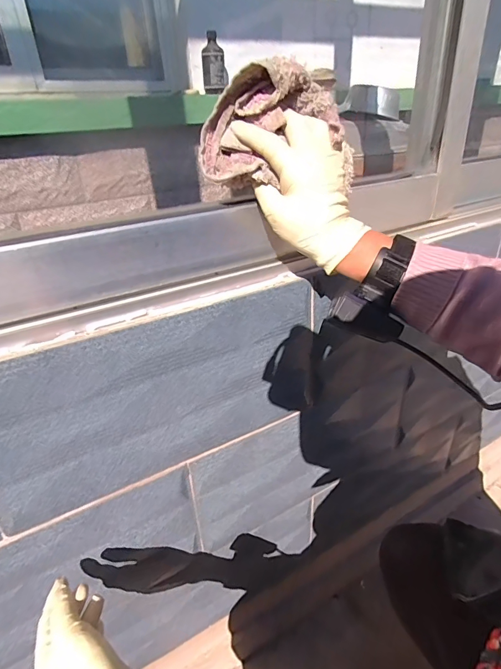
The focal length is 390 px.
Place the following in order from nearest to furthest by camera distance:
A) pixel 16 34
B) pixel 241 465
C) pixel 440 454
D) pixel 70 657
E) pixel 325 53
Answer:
pixel 70 657
pixel 241 465
pixel 440 454
pixel 16 34
pixel 325 53

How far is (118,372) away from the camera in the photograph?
0.394m

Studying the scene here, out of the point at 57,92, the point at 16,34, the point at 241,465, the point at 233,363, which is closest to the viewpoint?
the point at 233,363

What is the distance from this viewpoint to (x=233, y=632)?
73.2 cm

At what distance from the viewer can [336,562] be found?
849mm

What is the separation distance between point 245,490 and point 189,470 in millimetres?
113

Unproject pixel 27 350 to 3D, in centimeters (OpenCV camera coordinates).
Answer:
(-19.9, 1.4, 35.0)

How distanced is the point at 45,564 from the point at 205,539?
0.213 meters

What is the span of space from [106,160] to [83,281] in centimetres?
106.0

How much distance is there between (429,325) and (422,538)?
1.537ft

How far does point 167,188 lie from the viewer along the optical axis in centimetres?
135.1

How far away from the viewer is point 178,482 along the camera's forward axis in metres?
0.487

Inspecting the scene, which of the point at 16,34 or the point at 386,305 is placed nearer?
the point at 386,305

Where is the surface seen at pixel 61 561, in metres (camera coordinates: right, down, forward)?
(-0.213, 0.257, 0.443)

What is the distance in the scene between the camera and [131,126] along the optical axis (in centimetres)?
118.2

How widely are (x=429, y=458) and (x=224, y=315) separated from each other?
0.691m

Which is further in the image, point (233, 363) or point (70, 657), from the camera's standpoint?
point (233, 363)

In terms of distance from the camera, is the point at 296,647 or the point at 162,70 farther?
the point at 162,70

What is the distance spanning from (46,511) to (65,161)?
43.56 inches

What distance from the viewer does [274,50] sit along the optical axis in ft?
4.761

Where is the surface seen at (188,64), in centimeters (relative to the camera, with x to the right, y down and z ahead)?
(-20.2, -88.1, 127.8)

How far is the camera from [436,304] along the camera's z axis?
0.350 meters

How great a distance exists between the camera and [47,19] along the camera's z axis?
114.3cm
